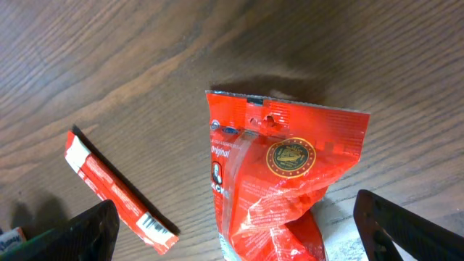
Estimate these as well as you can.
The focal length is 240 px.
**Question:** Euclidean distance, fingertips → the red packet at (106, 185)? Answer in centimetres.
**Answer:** ~18.4 cm

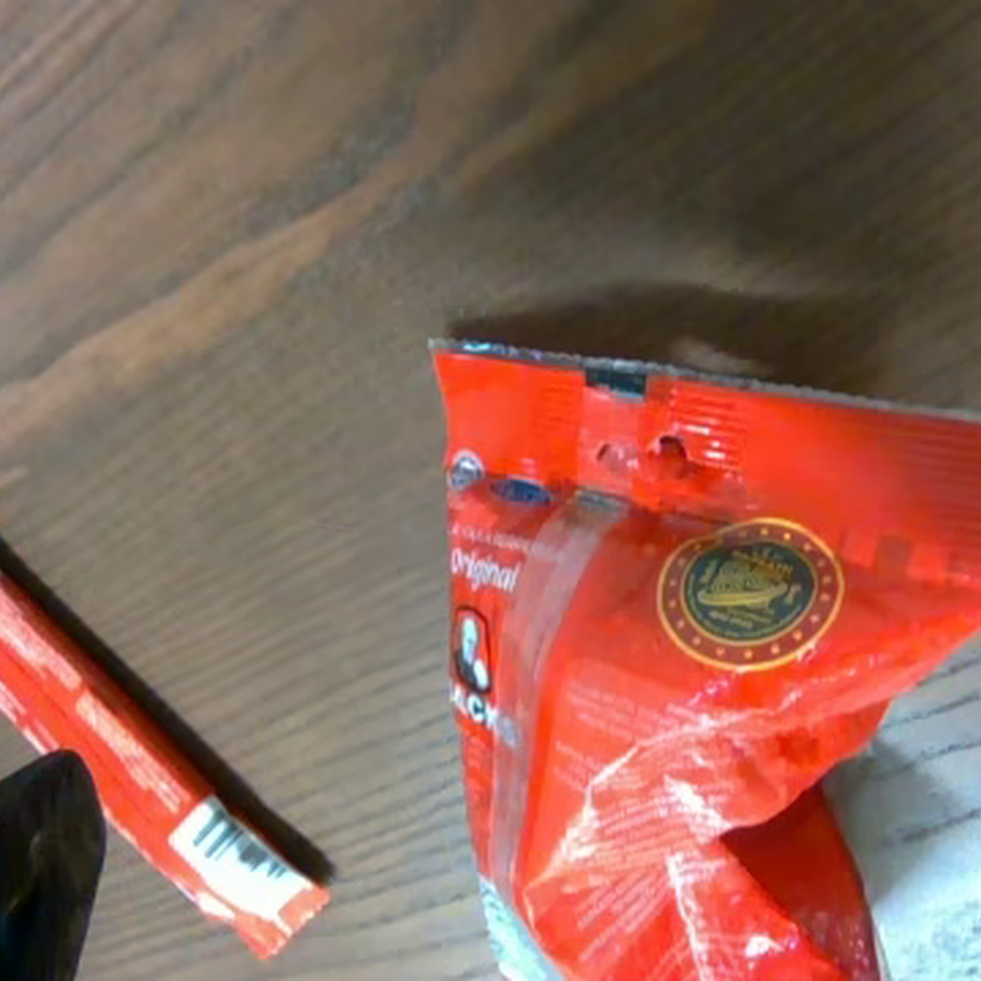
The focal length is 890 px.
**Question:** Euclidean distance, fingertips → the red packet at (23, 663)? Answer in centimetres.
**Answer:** ~19.2 cm

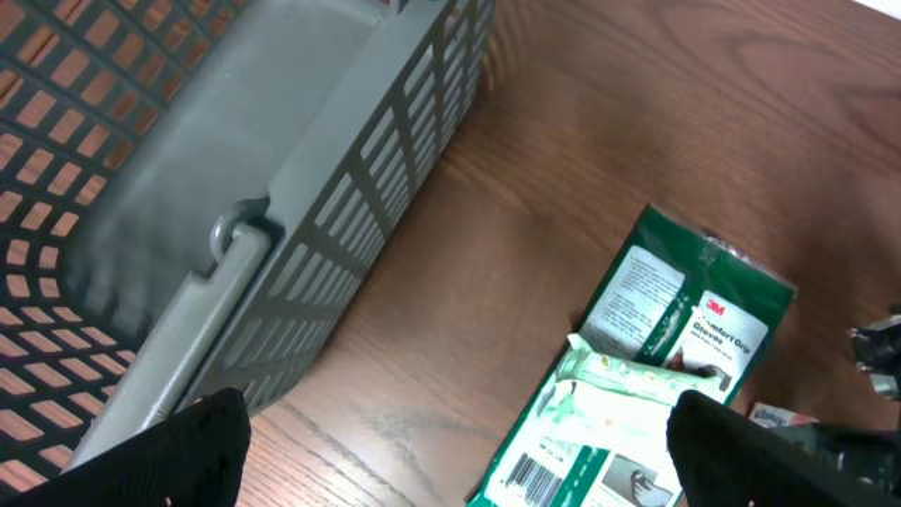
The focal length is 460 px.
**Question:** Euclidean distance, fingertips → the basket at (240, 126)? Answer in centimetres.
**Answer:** ~40.0 cm

